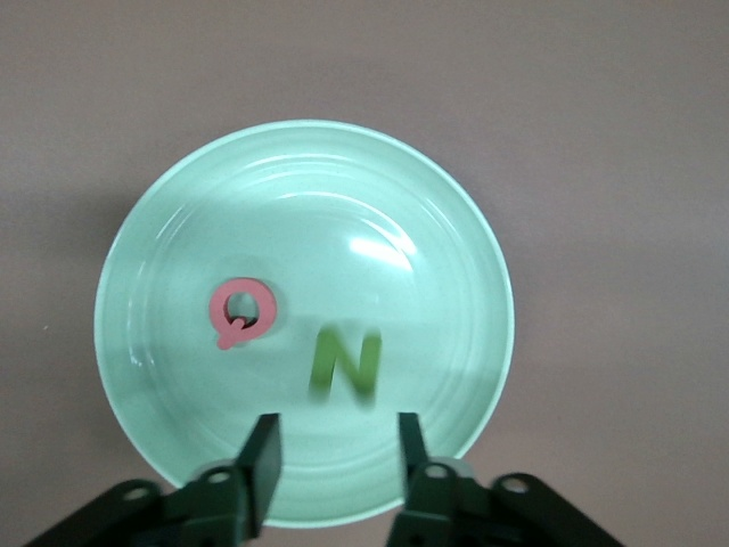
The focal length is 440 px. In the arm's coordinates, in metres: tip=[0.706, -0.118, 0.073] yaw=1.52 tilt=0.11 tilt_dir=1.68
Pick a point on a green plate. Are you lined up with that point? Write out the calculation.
Green plate: pixel (376, 259)
Where the gripper would land: (332, 379)
Gap right in the image ≈ 0.023 m
Gap up in the image ≈ 0.062 m
Image right, in the arm's axes = (cos(yaw), sin(yaw)) = (cos(1.52), sin(1.52)) = (0.051, 0.999)
Image up, in the arm's axes = (-sin(yaw), cos(yaw)) = (-0.999, 0.051)
Move = gap right · image right + gap up · image up = 0.023 · (0.051, 0.999) + 0.062 · (-0.999, 0.051) = (-0.061, 0.026) m
Goal = tip + move = (0.706, -0.118) + (-0.061, 0.026) = (0.645, -0.092) m
Distance to move = √((-0.061)² + 0.026²) = 0.066 m
Lined up (within 0.02 m)? 0.066 ≥ 0.02, so no
